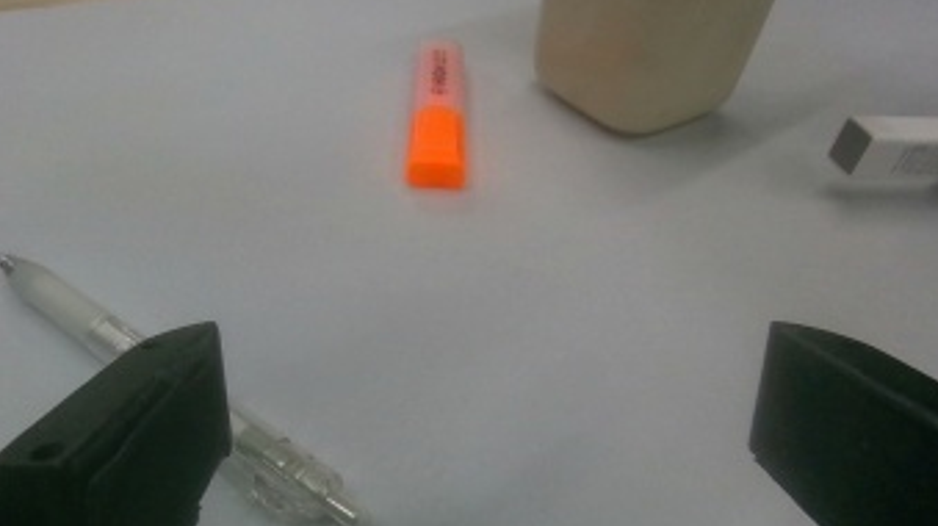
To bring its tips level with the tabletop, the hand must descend 0.055 meters.
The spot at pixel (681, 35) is 0.051 meters above the tabletop.
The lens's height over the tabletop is 0.142 meters.
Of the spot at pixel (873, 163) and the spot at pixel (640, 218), the spot at pixel (873, 163) is higher.
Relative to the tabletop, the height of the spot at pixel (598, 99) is 0.016 meters.
